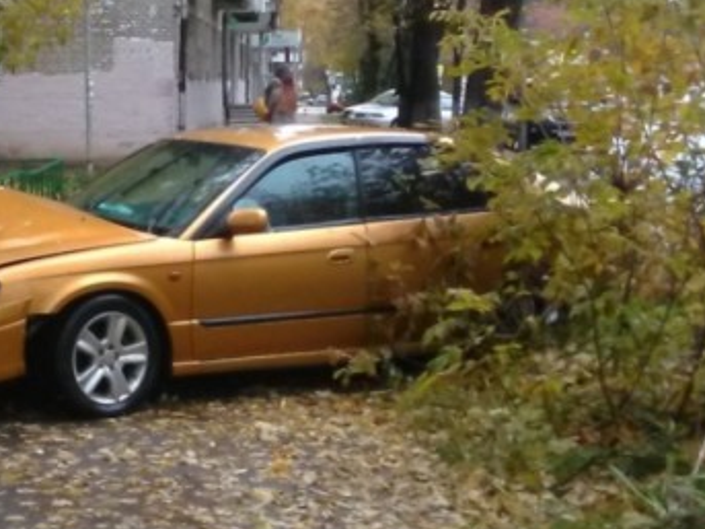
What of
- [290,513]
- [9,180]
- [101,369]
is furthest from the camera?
[9,180]

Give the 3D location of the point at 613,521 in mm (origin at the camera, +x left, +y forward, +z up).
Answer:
(-975, 5796, -962)

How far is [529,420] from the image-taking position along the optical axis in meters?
6.79

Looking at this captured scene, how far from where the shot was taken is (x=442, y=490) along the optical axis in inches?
247

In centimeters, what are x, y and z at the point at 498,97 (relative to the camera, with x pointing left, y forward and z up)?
(-64, 677, 73)

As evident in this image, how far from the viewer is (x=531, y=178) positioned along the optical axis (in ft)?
21.6

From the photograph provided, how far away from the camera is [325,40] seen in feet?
76.0

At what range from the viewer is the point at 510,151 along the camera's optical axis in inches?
272

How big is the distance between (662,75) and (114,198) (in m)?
3.23

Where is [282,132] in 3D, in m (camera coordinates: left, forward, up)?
(0.38, 8.24, 0.71)

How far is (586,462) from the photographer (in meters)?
6.40

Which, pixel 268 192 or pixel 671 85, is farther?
pixel 268 192

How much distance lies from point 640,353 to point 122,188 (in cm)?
305

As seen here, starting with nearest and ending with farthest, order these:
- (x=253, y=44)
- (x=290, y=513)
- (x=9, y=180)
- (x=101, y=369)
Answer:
(x=290, y=513) → (x=101, y=369) → (x=9, y=180) → (x=253, y=44)

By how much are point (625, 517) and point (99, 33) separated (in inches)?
106

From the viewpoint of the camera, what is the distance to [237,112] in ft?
116

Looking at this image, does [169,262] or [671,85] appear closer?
[671,85]

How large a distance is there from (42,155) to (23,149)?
40.6 inches

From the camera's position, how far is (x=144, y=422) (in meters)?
7.10

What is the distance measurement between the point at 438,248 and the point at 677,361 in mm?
1747

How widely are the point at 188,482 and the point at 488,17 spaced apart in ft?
7.71

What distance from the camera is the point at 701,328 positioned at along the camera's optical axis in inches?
254

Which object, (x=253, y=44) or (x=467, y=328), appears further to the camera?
(x=253, y=44)
